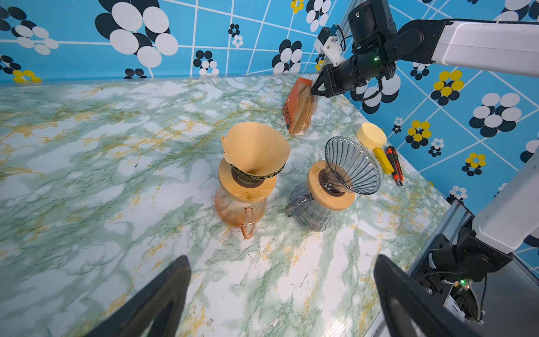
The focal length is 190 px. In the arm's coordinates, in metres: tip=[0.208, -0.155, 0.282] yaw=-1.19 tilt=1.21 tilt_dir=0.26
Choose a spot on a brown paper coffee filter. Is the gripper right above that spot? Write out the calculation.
Brown paper coffee filter: pixel (255, 146)
Going straight down, the gripper lands at: (222, 313)
Gap right in the image ~ 0.001 m
Gap up in the image ~ 0.200 m
Image right, in the arm's axes = (cos(yaw), sin(yaw)) = (cos(-1.19), sin(-1.19)) = (0.372, -0.928)
Image up, in the arm's axes = (-sin(yaw), cos(yaw)) = (0.928, 0.372)
Move = gap right * image right + gap up * image up = 0.001 * (0.372, -0.928) + 0.200 * (0.928, 0.372) = (0.186, 0.073) m
New position = tip + move = (0.208, -0.155) + (0.186, 0.073) = (0.394, -0.082) m
Distance to move = sqrt(0.186**2 + 0.073**2) = 0.200 m
Lined up (within 0.02 m)? 0.200 >= 0.02, so no
